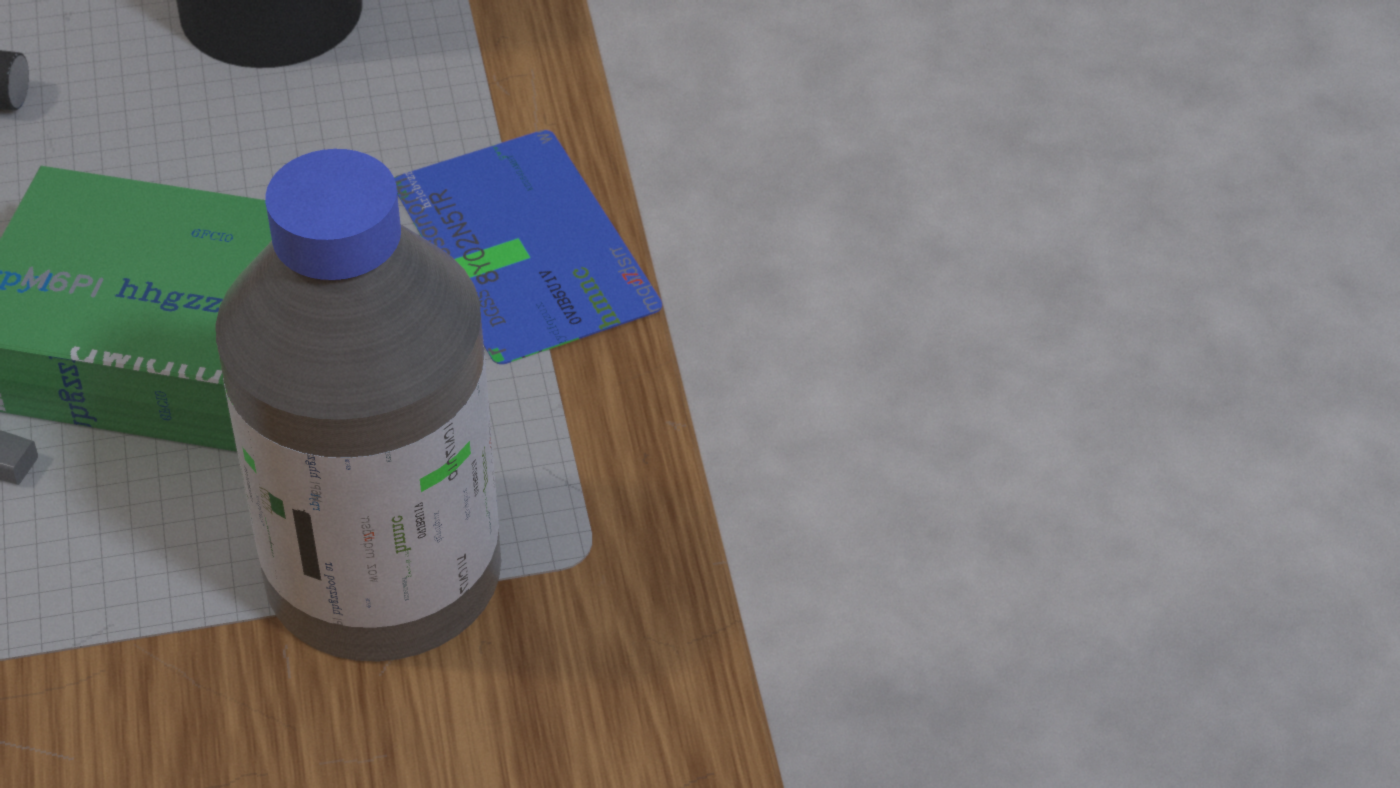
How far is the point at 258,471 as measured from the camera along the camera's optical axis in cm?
63.0

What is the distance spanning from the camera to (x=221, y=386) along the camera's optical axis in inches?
27.51

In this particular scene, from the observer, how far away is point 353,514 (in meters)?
0.627

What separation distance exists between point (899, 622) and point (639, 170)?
0.426m

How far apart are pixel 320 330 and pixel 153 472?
14.0 centimetres

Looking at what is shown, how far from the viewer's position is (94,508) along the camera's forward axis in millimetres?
706

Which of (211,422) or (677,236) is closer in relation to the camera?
(211,422)

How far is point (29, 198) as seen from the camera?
0.744 m

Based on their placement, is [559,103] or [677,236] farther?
[677,236]

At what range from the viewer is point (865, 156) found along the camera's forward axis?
5.989 ft

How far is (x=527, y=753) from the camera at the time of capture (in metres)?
0.655

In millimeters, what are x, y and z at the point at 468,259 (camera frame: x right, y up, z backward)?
(-69, 40, -770)

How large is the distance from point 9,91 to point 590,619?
0.882ft

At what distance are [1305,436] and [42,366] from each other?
1105mm

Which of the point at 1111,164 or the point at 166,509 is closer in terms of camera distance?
the point at 166,509

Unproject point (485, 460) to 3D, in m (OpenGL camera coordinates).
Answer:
(-0.054, -0.017, -0.650)

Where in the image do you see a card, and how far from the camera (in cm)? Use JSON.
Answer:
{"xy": [528, 244], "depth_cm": 77.4}

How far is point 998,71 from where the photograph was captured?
74.28 inches
